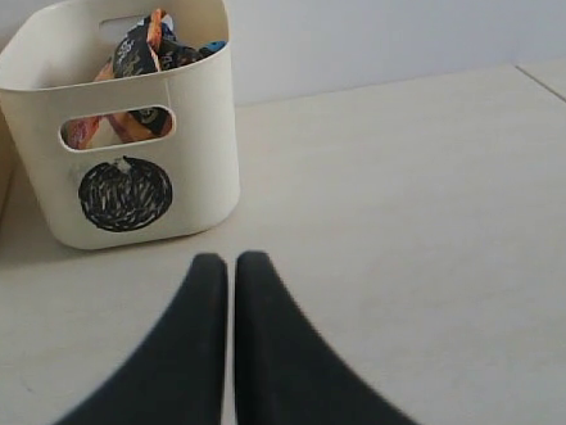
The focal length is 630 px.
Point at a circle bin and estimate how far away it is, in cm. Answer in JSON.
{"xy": [188, 143], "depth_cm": 44.7}
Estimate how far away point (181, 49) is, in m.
0.535
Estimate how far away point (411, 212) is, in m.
0.478
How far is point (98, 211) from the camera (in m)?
0.469
